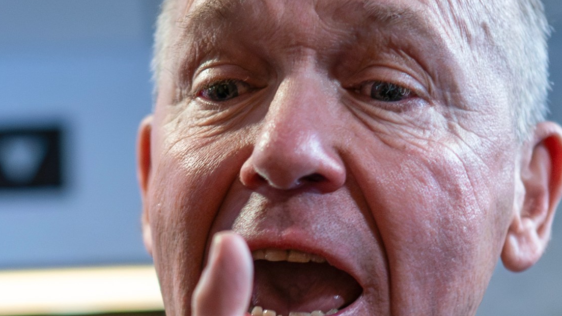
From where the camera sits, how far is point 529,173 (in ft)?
4.06

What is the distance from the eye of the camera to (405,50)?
1.00 m

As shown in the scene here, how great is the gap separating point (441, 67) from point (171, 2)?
39 cm

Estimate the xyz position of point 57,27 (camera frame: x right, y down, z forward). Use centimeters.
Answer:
(-72, -42, 340)

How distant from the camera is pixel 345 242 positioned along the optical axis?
0.90 meters

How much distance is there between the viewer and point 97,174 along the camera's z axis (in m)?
3.58

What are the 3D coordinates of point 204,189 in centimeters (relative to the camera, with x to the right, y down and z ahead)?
(-7, 3, 96)

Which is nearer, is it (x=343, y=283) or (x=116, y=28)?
(x=343, y=283)

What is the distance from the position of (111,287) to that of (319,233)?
2.91 metres

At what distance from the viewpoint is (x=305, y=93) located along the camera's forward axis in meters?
0.95

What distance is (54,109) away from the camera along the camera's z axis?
11.9ft

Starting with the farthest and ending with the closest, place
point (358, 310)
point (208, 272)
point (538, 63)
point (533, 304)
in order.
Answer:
point (533, 304) → point (538, 63) → point (358, 310) → point (208, 272)

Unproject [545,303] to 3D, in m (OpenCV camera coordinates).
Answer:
(0.86, 0.47, 3.31)

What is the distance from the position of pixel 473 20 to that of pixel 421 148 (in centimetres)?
18

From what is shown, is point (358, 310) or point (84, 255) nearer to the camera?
point (358, 310)

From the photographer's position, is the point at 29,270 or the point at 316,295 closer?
the point at 316,295

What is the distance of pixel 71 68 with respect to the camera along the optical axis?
12.0 feet

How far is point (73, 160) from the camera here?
359 centimetres

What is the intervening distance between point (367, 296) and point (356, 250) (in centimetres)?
4

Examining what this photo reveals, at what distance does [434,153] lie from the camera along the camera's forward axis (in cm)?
99

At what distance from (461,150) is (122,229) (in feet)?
8.45

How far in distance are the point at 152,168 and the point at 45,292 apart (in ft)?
8.98

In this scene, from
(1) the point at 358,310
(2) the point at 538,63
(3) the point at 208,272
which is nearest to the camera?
(3) the point at 208,272
